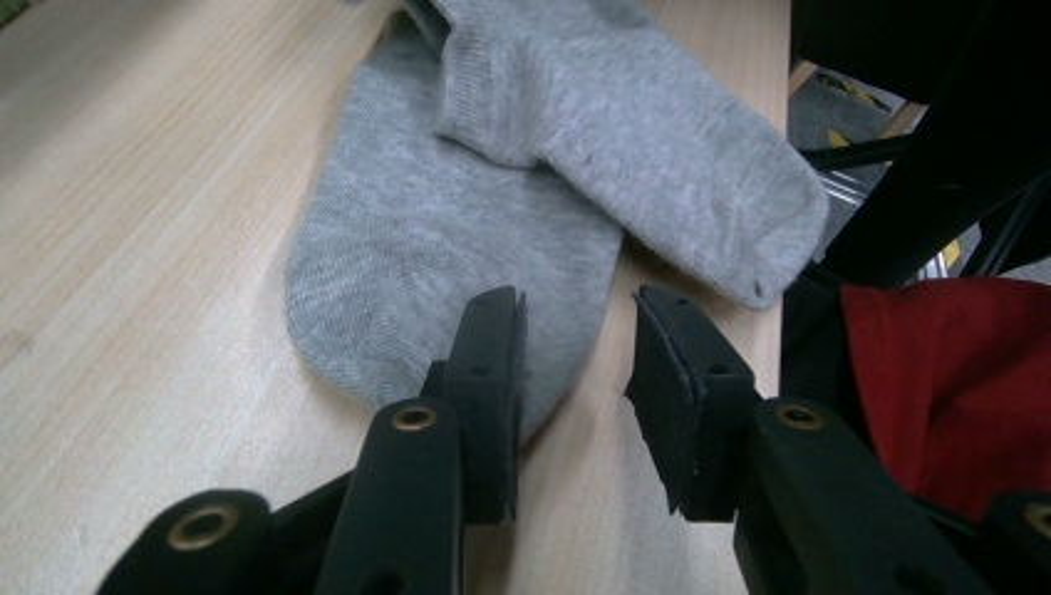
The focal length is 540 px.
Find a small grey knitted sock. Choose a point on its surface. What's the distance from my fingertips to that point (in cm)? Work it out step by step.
Where the fingertips would meet: pixel (572, 333), depth ≈ 11.4 cm
Small grey knitted sock: pixel (435, 226), depth ≈ 11.0 cm
Ahead = object depth - fingertip depth = 11.0 - 11.4 = -0.4 cm
Right of the fingertips ≈ -2.8 cm
Down from the fingertips ≈ -2.2 cm
Straight-line distance = sqrt(ahead^2 + right^2 + down^2) = sqrt((-0.4)^2 + (-2.8)^2 + (-2.2)^2) = 3.6 cm
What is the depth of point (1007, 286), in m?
0.240
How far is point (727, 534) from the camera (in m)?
0.111
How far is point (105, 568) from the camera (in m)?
0.084
